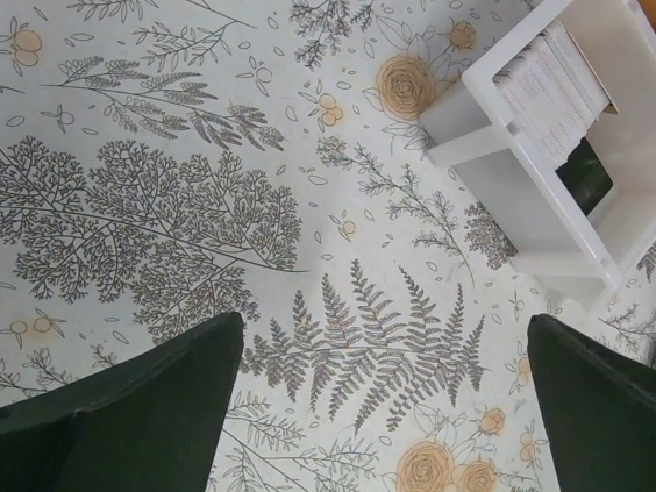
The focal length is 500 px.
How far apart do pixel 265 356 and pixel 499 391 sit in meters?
0.157

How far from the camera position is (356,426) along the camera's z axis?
0.289 m

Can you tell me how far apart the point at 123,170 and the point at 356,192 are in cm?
12.0

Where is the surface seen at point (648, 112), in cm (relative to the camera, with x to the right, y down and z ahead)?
(19.6, -8.3, 28.4)

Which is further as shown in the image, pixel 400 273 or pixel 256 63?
pixel 400 273

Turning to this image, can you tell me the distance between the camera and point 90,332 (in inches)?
9.95

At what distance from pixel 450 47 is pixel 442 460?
26.1 centimetres

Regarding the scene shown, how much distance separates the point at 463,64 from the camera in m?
0.314

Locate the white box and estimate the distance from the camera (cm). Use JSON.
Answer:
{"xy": [654, 127], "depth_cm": 28.7}

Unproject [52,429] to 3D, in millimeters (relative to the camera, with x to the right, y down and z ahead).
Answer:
(-37, 25, 72)

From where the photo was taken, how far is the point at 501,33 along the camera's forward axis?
1.058 ft

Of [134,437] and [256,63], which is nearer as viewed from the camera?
[134,437]

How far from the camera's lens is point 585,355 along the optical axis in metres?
0.100

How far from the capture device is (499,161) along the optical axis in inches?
10.23

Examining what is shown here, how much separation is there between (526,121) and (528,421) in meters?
0.206

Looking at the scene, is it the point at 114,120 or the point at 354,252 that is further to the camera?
the point at 354,252

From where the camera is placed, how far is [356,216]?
0.957 feet

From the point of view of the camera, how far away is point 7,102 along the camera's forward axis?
246 millimetres
